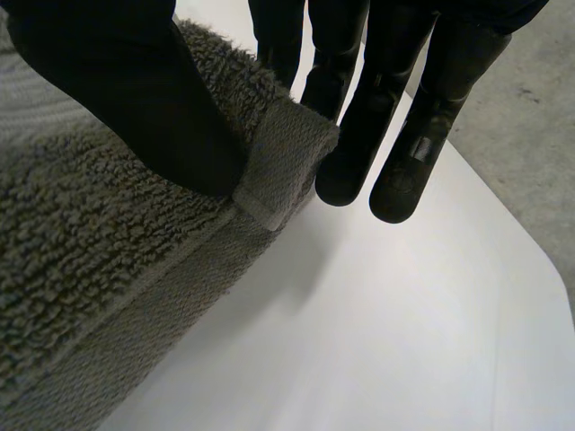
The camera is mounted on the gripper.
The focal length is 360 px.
Query: Find the depth of point [568, 216]. No need to be exact.
Result: About 477 mm.
Query: Report the depth value at point [554, 169]. No need to be exact.
Result: About 466 mm.
Query: From where this photo was taken, how far away is point [476, 180]? No need to be exact.
Result: About 491 mm.
Query: Compute the depth of point [485, 206] in camera coordinates. No need to be exact.
Result: About 442 mm.
Query: Measure the straight-line distance from point [547, 163] to point [568, 216]. No need to be exact.
Result: About 80 mm.
Query: Distance of point [566, 178] from the lens? No need to be exact.
Result: About 462 mm.
Query: Say the depth of point [547, 163]. No need to be exact.
Result: About 467 mm.
Query: More than 800 mm between the camera and point [542, 141]? Return a boolean.
Result: False
